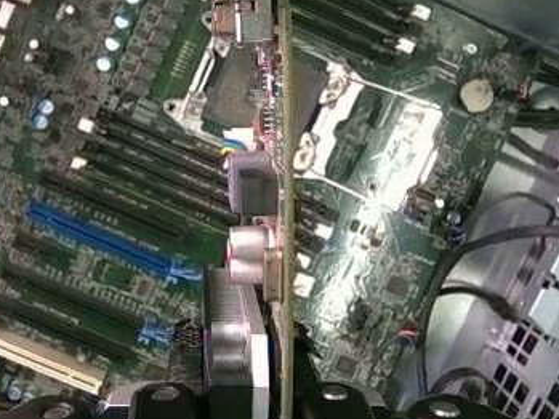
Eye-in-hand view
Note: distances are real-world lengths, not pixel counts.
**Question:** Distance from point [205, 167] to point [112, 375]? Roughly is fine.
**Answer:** approximately 14 centimetres

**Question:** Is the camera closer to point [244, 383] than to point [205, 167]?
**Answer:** yep

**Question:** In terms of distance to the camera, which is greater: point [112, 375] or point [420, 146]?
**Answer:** point [112, 375]

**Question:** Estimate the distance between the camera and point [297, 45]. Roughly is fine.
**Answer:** approximately 36 centimetres

